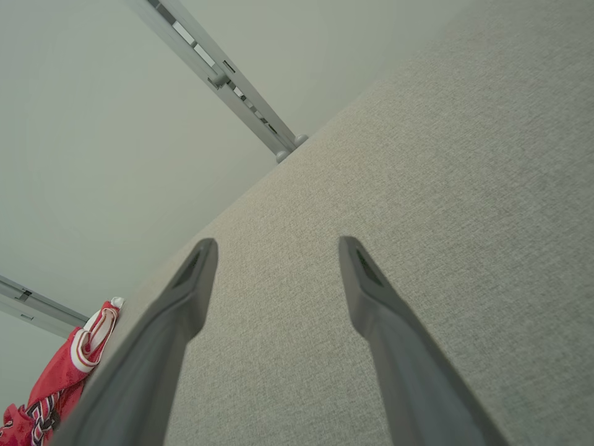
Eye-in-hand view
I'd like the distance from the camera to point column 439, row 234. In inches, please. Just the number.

8.7

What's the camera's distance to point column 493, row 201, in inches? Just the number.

8.3

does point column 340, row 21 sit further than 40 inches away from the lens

no

